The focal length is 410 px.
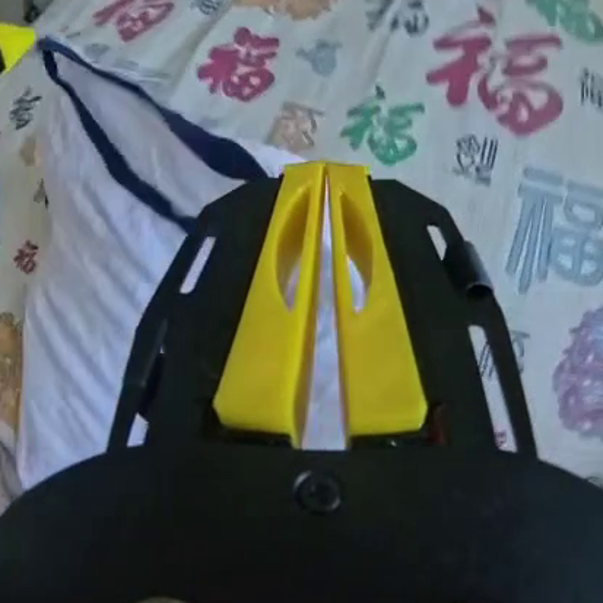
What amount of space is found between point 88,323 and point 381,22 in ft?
1.93

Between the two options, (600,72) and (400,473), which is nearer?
(400,473)

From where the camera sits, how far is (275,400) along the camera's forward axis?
6.9cm

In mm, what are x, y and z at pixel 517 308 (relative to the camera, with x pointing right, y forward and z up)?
(240, 428, -19)

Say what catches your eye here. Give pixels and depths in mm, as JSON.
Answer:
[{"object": "bed", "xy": [444, 50], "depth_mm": 469}, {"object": "garment", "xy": [92, 254], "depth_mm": 502}]

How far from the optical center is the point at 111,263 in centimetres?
49.7

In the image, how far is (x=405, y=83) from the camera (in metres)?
0.47

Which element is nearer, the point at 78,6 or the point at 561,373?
the point at 561,373

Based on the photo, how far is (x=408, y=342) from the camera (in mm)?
74

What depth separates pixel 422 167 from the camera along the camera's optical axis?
1.500 feet

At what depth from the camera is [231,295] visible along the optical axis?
0.269ft

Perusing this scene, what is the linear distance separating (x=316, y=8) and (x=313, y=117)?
0.20 meters

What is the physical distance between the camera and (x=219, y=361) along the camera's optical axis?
7.4cm

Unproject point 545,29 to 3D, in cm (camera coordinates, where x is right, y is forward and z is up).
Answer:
(37.6, 45.1, 38.5)

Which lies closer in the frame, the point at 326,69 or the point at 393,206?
the point at 393,206

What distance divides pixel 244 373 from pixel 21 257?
2.004ft

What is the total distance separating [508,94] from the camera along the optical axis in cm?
45.0

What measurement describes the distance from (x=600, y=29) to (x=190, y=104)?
66.4cm
